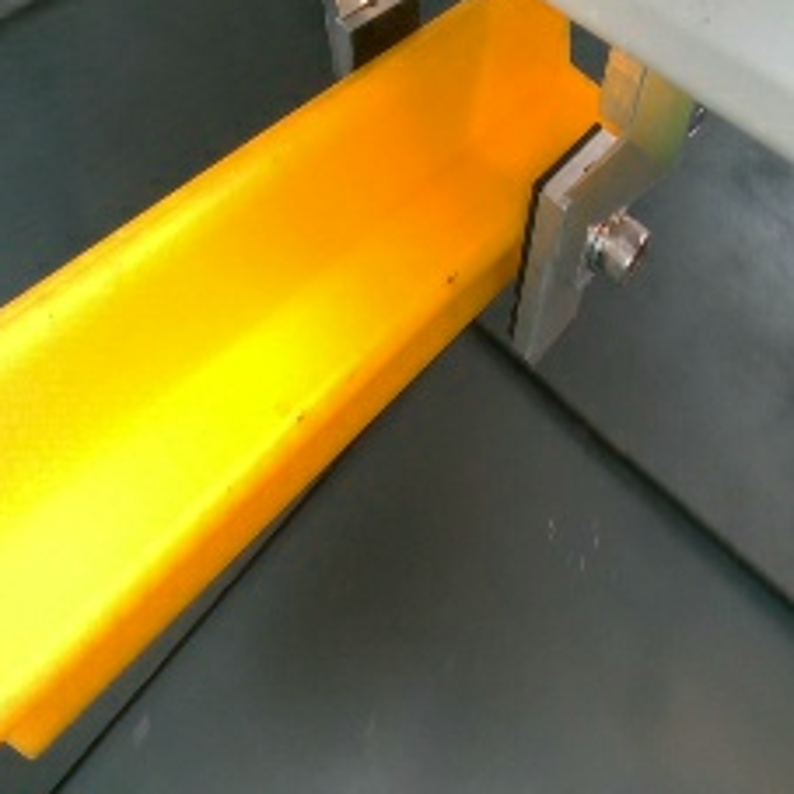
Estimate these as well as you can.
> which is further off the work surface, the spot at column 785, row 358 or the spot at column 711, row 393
The spot at column 785, row 358.
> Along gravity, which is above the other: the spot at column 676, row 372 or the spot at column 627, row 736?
The spot at column 676, row 372.
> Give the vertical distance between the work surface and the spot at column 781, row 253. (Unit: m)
About 0.090 m.
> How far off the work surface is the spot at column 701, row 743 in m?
About 0.000 m.
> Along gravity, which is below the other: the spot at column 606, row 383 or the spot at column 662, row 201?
The spot at column 606, row 383.
